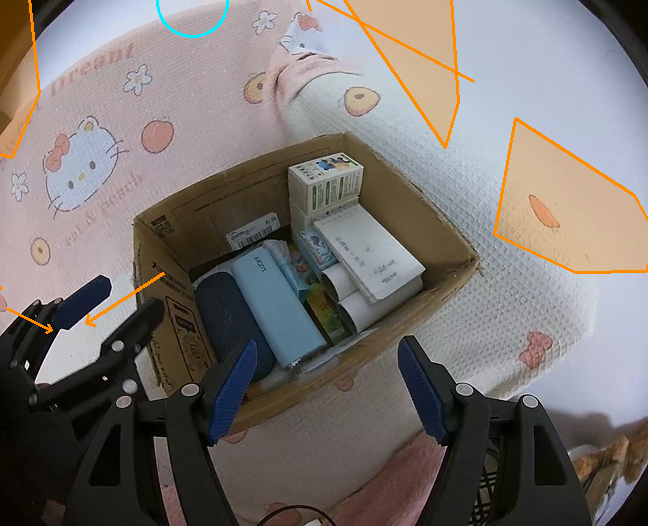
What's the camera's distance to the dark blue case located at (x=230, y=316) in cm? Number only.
33.0
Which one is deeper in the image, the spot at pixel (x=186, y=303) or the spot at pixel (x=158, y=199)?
spot at pixel (x=158, y=199)
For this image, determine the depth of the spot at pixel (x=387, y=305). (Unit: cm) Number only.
28.8
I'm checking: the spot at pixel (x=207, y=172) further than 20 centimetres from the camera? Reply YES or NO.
YES.
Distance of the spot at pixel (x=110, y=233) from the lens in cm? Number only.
41.0
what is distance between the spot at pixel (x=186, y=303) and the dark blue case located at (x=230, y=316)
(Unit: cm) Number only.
6.5
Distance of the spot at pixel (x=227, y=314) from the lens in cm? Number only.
33.1
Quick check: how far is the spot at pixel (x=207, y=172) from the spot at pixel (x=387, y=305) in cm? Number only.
44.6
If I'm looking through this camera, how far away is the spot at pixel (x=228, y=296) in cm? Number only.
34.4
